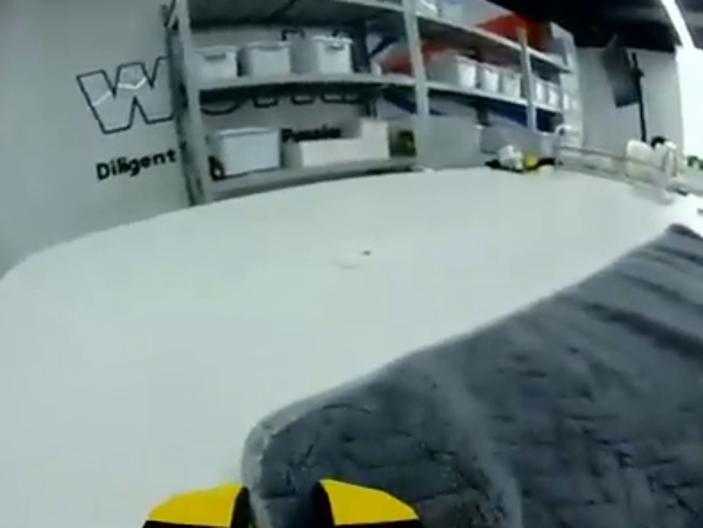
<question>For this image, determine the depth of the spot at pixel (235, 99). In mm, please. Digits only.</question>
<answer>2369</answer>
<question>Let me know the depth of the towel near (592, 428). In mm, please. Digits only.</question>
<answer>127</answer>
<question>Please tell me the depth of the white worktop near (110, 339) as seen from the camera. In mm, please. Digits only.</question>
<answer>233</answer>
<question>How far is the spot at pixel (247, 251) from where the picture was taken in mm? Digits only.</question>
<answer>420</answer>
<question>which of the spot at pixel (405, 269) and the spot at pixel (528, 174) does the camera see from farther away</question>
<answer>spot at pixel (528, 174)</answer>
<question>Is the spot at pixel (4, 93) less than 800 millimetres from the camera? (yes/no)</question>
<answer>No</answer>
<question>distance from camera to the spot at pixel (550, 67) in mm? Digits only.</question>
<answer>3643</answer>
